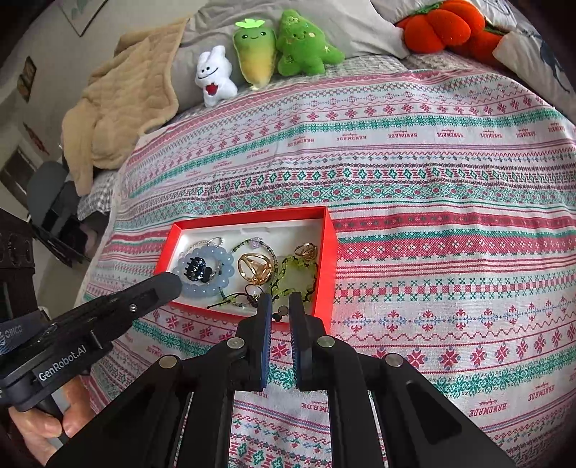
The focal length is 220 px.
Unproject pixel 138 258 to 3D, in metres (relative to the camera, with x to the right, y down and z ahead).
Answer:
(-0.242, 0.025, 0.315)

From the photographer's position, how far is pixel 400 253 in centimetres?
18.1

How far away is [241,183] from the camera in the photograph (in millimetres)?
291

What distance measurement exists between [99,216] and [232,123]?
0.865 meters

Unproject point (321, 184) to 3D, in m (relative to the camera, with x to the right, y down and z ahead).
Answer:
(0.045, -0.068, 0.243)

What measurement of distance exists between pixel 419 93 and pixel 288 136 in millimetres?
227

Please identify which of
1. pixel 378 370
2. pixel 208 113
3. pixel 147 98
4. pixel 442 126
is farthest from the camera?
pixel 147 98

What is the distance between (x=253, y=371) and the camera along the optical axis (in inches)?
2.72

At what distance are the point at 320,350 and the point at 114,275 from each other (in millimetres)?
398

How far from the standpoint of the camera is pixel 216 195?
12.11 inches

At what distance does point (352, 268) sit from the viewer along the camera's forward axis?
0.649 ft

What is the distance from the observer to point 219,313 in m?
0.160

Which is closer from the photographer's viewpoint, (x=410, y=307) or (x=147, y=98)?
(x=410, y=307)

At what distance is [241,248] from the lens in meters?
0.210

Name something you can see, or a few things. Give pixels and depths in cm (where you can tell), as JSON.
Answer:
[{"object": "bedspread", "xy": [432, 216], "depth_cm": 17.6}, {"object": "green bead bracelet", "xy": [295, 277]}, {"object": "black hair clip", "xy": [196, 270], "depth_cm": 20.3}, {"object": "blue bead bracelet", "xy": [223, 277]}, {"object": "beige blanket", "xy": [119, 108], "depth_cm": 62.2}, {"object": "red box", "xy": [329, 259]}]

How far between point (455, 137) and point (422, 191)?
0.120 m

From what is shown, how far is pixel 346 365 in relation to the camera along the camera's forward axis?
0.064 metres

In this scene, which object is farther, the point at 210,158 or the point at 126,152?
the point at 126,152
